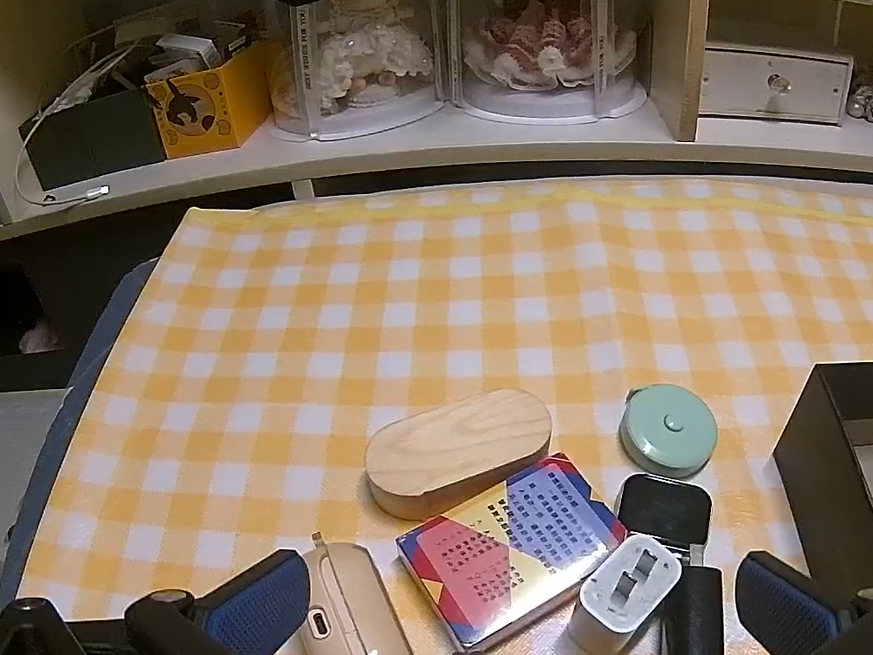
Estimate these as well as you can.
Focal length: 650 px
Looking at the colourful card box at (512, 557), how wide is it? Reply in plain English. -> From the image, the width of the colourful card box at (512, 557) is estimated at 60 millimetres.
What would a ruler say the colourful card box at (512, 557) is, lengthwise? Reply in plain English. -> The true length of the colourful card box at (512, 557), not its pixel size, is 85 millimetres.
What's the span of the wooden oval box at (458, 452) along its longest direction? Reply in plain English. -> Measured end to end, the wooden oval box at (458, 452) is approximately 92 millimetres.
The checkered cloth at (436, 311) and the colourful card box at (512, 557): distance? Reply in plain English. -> Measured point to point, the checkered cloth and the colourful card box at (512, 557) are 171 millimetres apart.
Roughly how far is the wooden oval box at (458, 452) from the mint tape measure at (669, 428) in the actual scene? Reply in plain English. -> From the wooden oval box at (458, 452) to the mint tape measure it is 105 millimetres.
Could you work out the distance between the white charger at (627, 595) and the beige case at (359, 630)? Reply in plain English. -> Between the white charger and the beige case, the distance is 101 millimetres.
